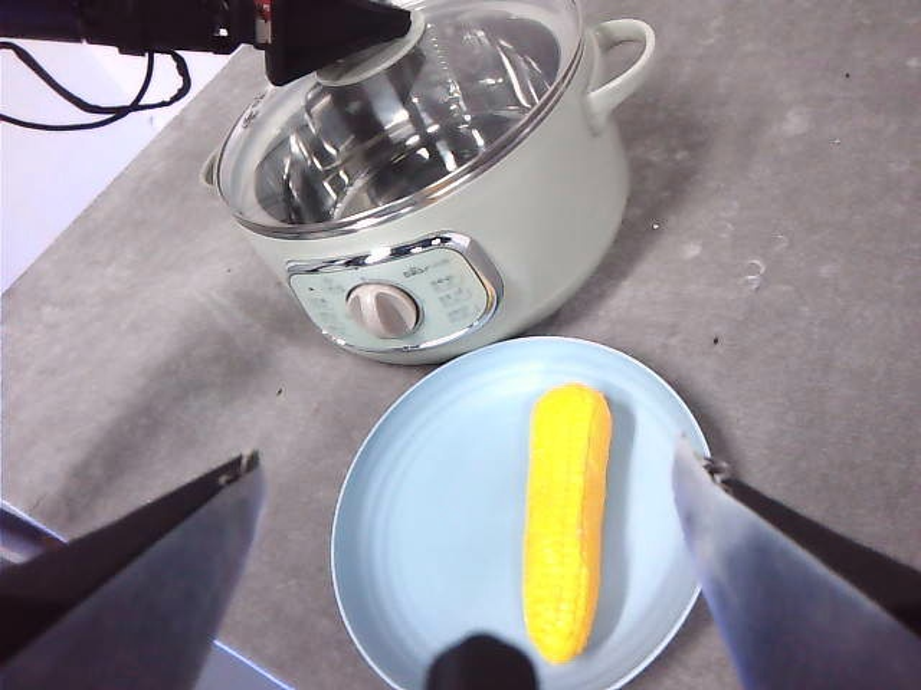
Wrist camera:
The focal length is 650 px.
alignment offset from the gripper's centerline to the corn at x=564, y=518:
right by 1.7 in, down by 4.3 in
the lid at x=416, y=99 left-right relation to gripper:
left
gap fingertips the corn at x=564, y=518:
6.9 in
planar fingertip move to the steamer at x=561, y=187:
right by 1.9 in, up by 0.9 in
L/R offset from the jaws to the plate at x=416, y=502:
left by 1.2 in
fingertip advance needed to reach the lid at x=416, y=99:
16.1 in
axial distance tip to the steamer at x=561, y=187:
9.5 in
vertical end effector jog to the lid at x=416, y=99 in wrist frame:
up by 2.6 in
